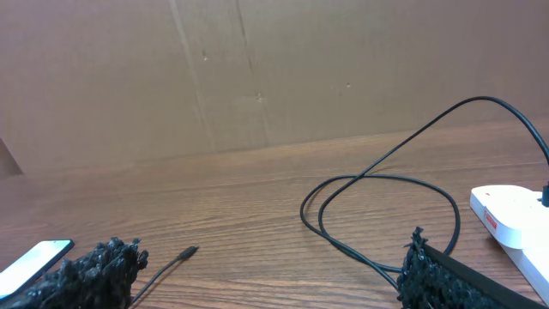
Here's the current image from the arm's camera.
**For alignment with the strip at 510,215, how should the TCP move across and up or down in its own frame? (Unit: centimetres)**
Go 22 centimetres right and 9 centimetres down.

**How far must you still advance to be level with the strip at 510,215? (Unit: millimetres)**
The strip at 510,215 is 141 millimetres ahead.

